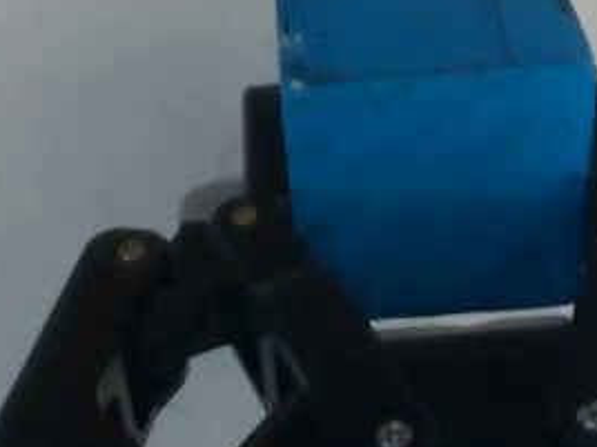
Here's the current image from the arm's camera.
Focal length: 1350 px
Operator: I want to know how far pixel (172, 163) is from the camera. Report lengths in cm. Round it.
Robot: Somewhere near 44 centimetres.
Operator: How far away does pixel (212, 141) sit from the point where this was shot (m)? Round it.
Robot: It's roughly 0.44 metres from the lens.
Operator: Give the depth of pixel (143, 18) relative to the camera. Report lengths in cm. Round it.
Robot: The camera is 42 centimetres from pixel (143, 18).
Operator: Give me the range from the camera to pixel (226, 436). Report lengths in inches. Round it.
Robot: 20 inches from the camera.
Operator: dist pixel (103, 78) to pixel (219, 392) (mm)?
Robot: Roughly 132 millimetres.
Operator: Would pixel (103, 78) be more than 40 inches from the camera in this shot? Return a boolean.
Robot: False
